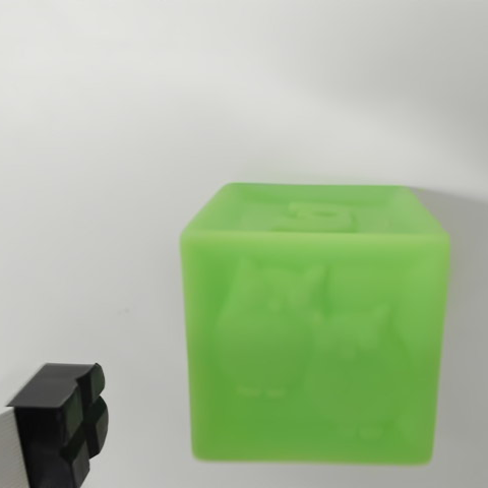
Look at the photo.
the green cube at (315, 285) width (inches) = 2
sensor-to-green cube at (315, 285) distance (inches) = 4
